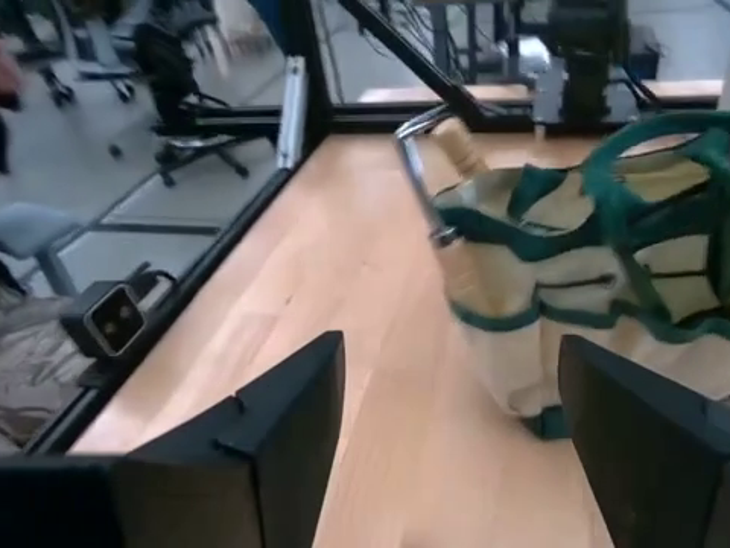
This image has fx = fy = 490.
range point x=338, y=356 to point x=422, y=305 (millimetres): 305
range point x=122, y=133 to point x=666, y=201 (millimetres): 3805
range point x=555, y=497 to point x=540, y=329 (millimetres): 98
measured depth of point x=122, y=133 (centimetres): 346
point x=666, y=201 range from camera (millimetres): 206
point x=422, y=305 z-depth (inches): 16
